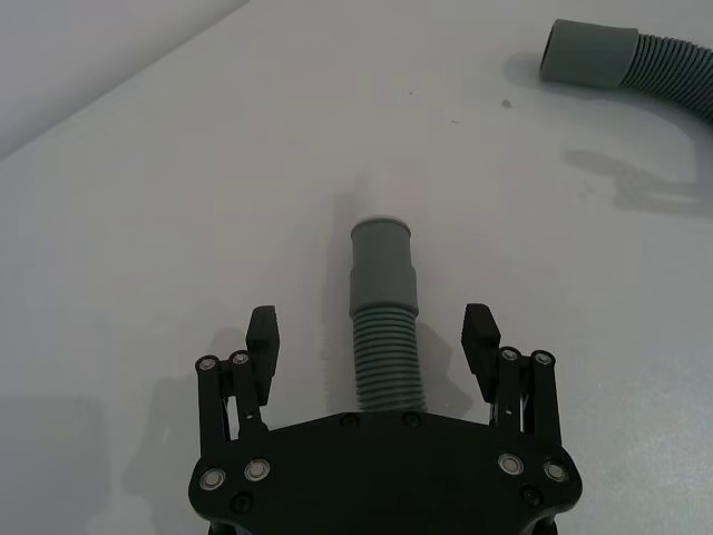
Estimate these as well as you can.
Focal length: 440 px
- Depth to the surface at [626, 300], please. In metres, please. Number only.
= 0.185
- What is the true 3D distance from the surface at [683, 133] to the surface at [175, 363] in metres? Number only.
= 0.278
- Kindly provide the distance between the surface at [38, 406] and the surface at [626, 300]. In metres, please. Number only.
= 0.228
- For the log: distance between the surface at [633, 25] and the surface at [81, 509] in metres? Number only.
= 0.372
